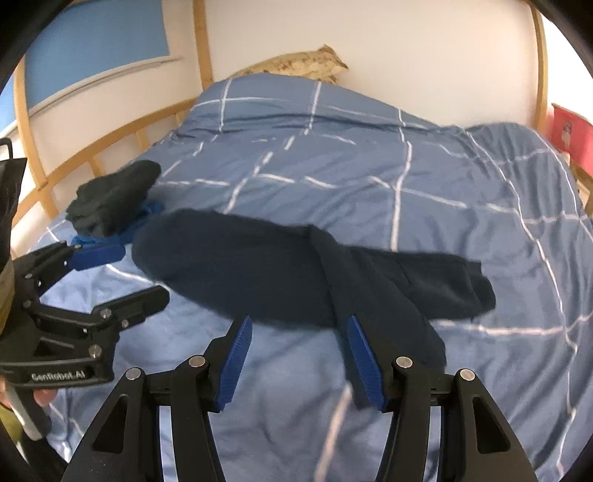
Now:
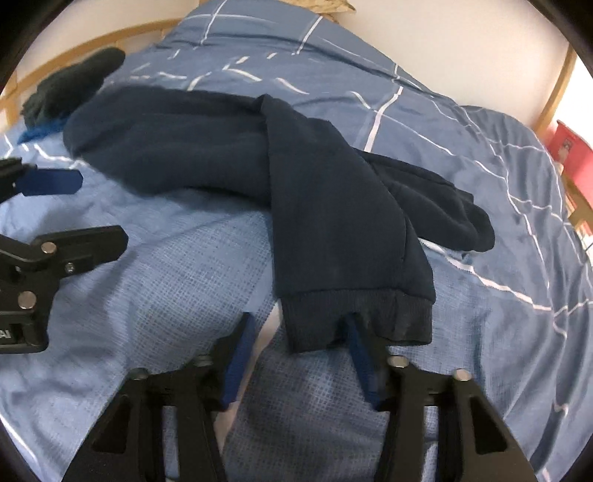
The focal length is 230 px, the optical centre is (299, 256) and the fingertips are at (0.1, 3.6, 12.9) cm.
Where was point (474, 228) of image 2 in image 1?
[477, 299]
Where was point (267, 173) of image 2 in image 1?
[331, 306]
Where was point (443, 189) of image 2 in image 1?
[455, 269]
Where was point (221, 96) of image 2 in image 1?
[273, 226]
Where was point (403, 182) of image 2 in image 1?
[422, 276]
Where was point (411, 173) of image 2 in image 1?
[429, 263]
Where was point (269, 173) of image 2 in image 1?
[333, 307]
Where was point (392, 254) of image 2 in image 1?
[414, 344]
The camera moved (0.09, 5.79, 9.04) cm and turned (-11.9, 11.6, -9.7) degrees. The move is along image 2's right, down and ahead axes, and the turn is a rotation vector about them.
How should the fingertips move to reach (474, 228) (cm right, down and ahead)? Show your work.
Match in image 1: (477, 299)
Lens distortion: too large to triangulate
Estimated depth ≈ 16.0 cm
Right of the camera ≈ 15.7 cm
Down from the camera ≈ -2.5 cm
From the fingertips = (right, down, depth) - fingertips = (15.7, -2.5, 16.0) - (0.1, 3.6, 12.9) = (15.6, -6.1, 3.1) cm
Between the fingers? no
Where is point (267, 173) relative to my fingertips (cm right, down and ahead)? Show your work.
Match in image 1: (331, 306)
Lens distortion: too large to triangulate
Estimated depth ≈ 14.2 cm
Right of the camera ≈ -2.1 cm
Down from the camera ≈ -5.4 cm
From the fingertips = (right, down, depth) - fingertips = (-2.1, -5.4, 14.2) - (0.1, 3.6, 12.9) = (-2.2, -9.0, 1.3) cm
Between the fingers? no
